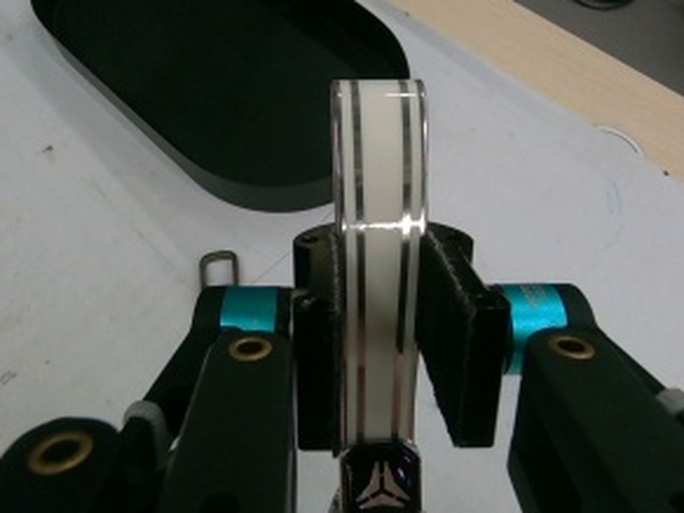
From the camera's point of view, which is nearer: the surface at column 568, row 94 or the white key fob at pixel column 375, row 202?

The white key fob at pixel column 375, row 202.

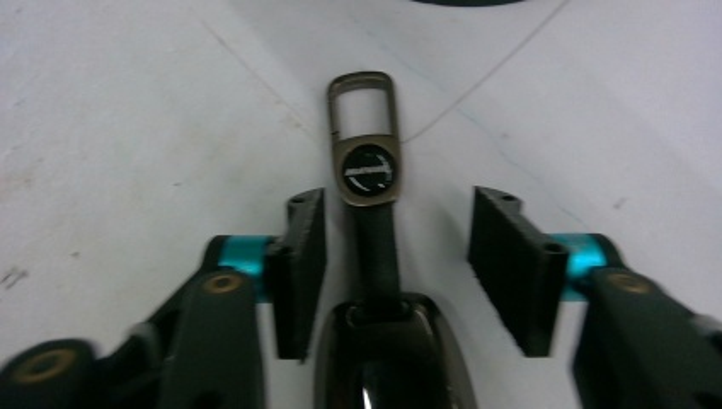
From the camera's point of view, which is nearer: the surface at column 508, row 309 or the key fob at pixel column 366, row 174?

The surface at column 508, row 309.

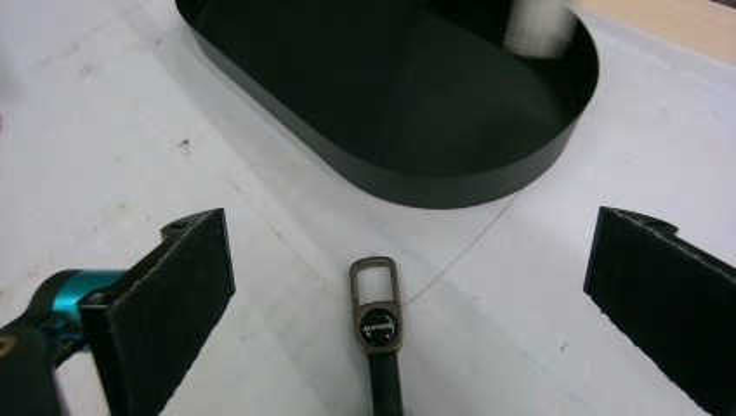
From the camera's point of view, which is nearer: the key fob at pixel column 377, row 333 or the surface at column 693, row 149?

The key fob at pixel column 377, row 333.

